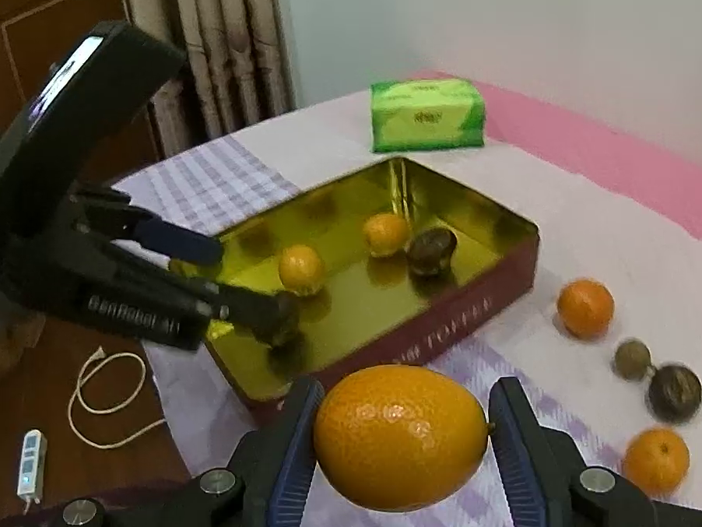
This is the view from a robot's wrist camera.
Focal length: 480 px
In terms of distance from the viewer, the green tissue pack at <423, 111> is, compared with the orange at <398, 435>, farther.
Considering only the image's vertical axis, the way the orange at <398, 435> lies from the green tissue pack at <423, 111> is down.
